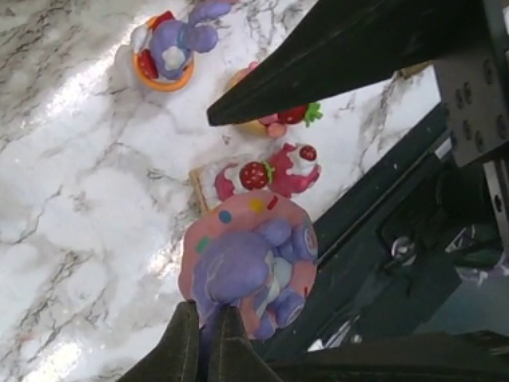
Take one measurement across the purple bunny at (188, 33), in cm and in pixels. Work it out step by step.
Real size ≈ 5.9 cm
Edges: (155, 63), (223, 3)
Size in pixels = √((223 - 155)² + (63 - 3)²) = 91 px
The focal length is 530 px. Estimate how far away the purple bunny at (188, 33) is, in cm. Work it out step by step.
Depth = focal length × real size / size in pixels = 530 × 5.9 / 91 = 34.4 cm
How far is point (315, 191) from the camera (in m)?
0.477
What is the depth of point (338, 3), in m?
0.132
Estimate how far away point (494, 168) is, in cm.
15.9
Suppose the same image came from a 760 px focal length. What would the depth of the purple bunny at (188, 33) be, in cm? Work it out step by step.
Depth = focal length × real size / size in pixels = 760 × 5.9 / 91 = 49.3 cm
